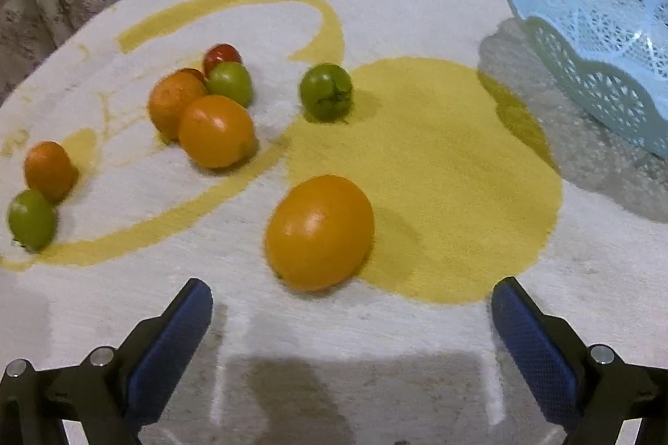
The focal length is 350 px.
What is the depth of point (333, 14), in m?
0.271
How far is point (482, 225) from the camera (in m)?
0.134
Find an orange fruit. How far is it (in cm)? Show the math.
Pixel: (319, 233)
Edges: (282, 279), (359, 188)
Apparent size = √((359 − 282)² + (279 − 188)²) = 119 px
Real size ≈ 4.0 cm
Depth = focal length × real size / apparent size = 350 × 4.0 / 119 = 11.8 cm
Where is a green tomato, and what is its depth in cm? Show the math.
Pixel: (325, 89)
Edges: (325, 63), (325, 120)
Apparent size = 120 − 63 = 57 px
Real size ≈ 3.0 cm
Depth = focal length × real size / apparent size = 350 × 3.0 / 57 = 18.4 cm
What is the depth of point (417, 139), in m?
0.169
